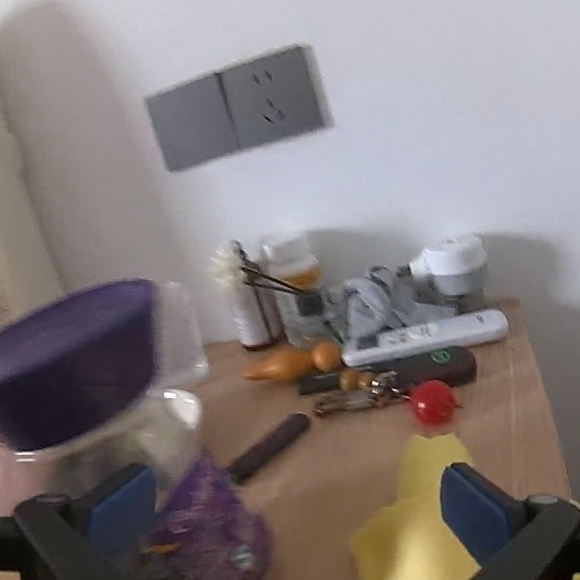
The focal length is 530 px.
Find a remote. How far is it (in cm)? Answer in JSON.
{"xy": [480, 327], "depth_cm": 42.5}
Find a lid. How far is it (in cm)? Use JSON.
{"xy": [69, 365], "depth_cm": 17.5}
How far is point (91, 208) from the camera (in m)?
0.558
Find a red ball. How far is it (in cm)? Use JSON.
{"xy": [433, 401], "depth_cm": 34.5}
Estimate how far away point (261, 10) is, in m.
0.422
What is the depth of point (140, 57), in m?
0.466
